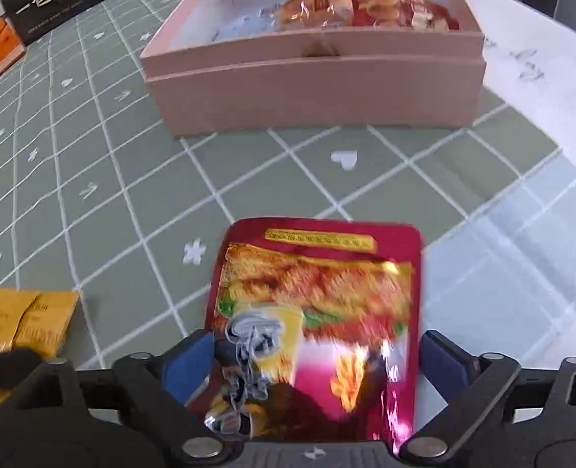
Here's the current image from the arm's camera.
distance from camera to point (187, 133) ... 25.0 cm.
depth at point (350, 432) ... 12.0 cm.
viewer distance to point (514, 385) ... 7.2 cm.
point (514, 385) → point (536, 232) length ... 13.5 cm.
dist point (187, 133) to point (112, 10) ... 38.1 cm.
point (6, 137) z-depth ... 32.6 cm.
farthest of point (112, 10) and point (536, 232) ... Point (112, 10).
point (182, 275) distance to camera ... 19.7 cm.
